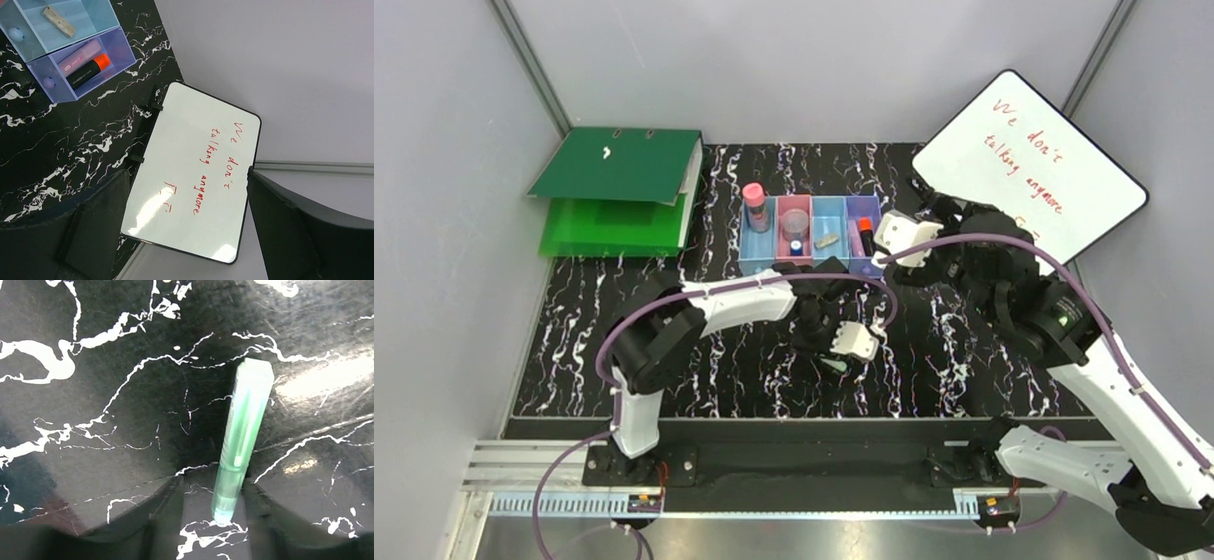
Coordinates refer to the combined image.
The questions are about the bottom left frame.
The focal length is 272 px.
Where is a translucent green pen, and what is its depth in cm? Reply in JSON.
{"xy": [239, 439], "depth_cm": 11.6}
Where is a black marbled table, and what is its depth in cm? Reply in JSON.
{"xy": [99, 418], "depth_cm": 13.7}
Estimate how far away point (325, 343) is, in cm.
11.7
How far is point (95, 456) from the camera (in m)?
0.147
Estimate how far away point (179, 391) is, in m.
0.129
